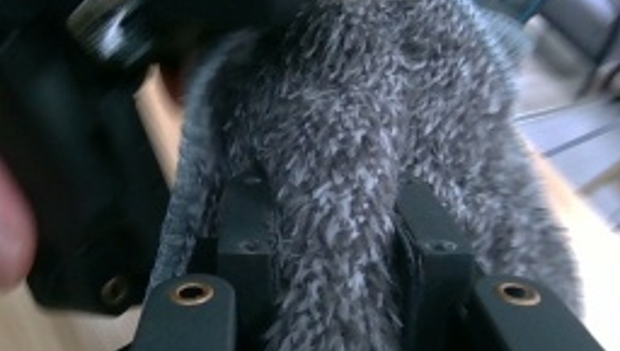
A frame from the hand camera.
Of the spot at pixel (548, 315) and the cloth near (349, 107), the camera is closer to the spot at pixel (548, 315).
Of the spot at pixel (272, 68) and the spot at pixel (299, 330), the camera is closer to the spot at pixel (299, 330).
Of the spot at pixel (345, 255) and the spot at pixel (236, 146), the camera is closer to the spot at pixel (345, 255).
The spot at pixel (376, 214) lies at roughly 8.4 cm from the camera.
From the lens, the spot at pixel (369, 204) is about 8.5 cm away.
